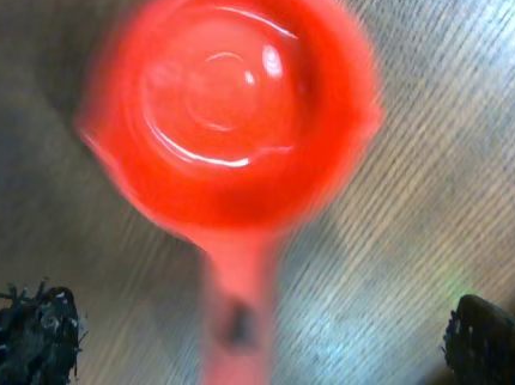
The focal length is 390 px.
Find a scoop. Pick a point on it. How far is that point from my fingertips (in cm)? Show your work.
Where the fingertips would meet: pixel (267, 311), depth ≈ 9.5 cm
Scoop: pixel (230, 116), depth ≈ 11.2 cm
Forward = object depth − fingertip depth = 11.2 − 9.5 = 1.7 cm
Right of the fingertips ≈ -1.1 cm
Down from the fingertips ≈ -5.0 cm
Distance = √(forward² + right² + down²) = √(1.7² + (-1.1)² + (-5.0)²) = 5.4 cm
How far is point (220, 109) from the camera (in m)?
0.111
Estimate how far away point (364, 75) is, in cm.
10.7
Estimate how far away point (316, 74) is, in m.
0.106
